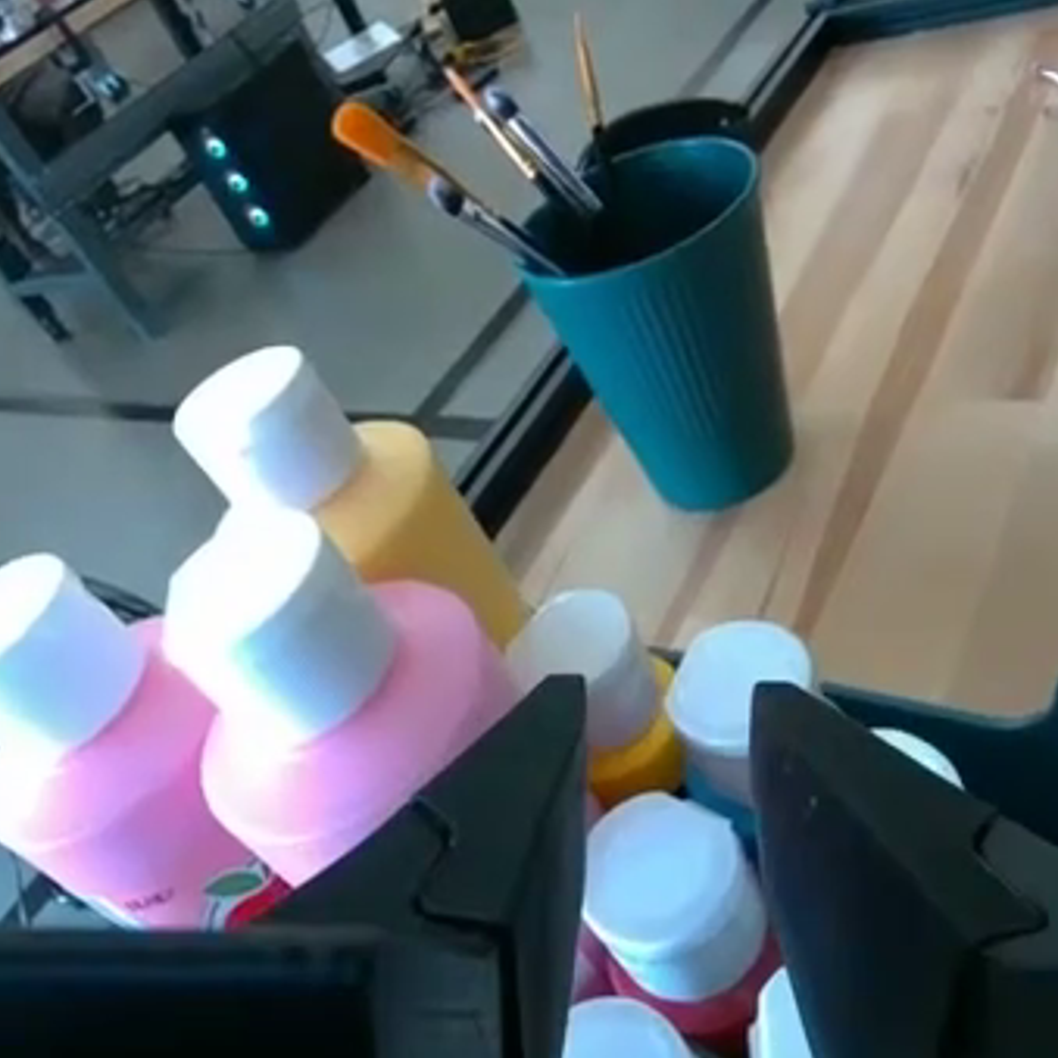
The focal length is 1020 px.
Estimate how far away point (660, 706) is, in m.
0.206
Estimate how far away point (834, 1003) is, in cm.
8.1
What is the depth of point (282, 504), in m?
0.184
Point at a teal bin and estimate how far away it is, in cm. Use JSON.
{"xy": [660, 304], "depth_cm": 29.8}
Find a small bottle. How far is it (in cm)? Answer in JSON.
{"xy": [51, 672], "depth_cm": 15.6}
